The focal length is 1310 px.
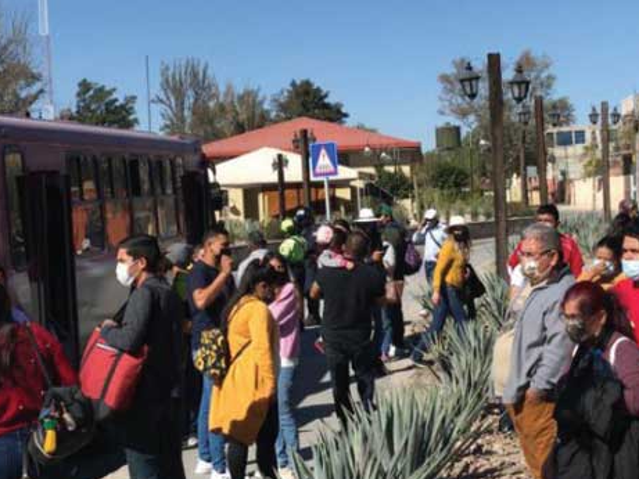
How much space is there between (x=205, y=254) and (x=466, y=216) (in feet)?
127

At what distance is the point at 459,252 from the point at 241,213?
3876 centimetres

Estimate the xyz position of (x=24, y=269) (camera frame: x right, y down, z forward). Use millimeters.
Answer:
(-2349, 238, 10401)

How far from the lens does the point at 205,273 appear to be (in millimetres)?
9767

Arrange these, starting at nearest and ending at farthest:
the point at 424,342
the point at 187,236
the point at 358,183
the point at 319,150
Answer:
1. the point at 424,342
2. the point at 187,236
3. the point at 319,150
4. the point at 358,183

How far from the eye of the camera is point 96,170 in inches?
503

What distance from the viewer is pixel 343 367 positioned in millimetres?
9914

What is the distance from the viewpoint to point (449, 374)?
33.2ft

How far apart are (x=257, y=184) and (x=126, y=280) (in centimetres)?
3254

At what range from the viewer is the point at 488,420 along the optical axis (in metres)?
10.3

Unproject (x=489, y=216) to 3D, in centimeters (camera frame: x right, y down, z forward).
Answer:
(647, -86, 4957)

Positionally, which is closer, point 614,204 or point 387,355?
point 387,355

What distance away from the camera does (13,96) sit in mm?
38268

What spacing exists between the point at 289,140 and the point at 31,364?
50.8 meters

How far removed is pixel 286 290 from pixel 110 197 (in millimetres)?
4526

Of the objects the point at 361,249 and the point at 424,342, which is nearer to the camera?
the point at 361,249

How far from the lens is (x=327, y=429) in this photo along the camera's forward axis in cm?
757

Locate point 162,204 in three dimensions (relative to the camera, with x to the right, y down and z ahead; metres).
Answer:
(-1.80, -0.40, 15.04)

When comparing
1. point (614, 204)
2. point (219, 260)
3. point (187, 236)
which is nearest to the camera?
point (219, 260)

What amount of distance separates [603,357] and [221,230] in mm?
5537

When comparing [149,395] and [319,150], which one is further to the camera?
[319,150]

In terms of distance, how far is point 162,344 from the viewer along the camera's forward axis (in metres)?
6.39

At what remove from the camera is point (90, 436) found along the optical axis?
18.7 ft
